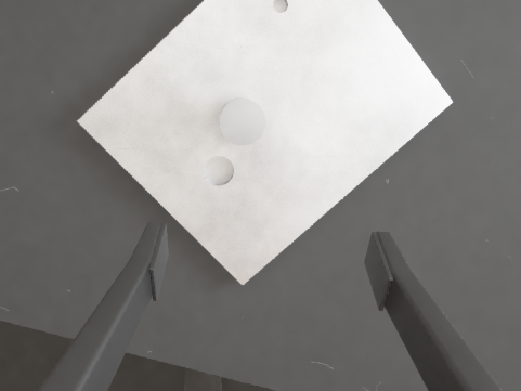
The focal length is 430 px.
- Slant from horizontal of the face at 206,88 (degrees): 0
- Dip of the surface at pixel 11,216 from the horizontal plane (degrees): 0
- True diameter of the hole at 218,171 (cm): 2
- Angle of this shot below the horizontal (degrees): 73
